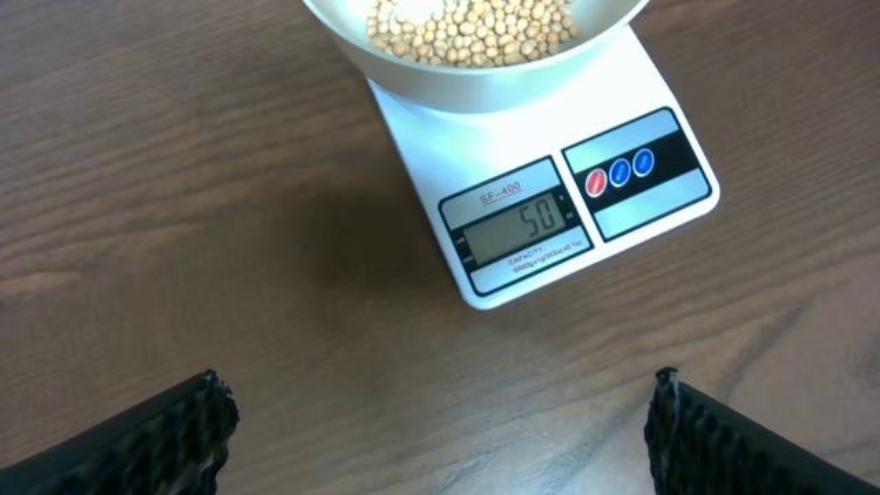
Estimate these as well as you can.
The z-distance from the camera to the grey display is 23.4 cm.
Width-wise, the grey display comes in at 2.0 cm.
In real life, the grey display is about 5.1 cm long.
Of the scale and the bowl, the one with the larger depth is the scale.
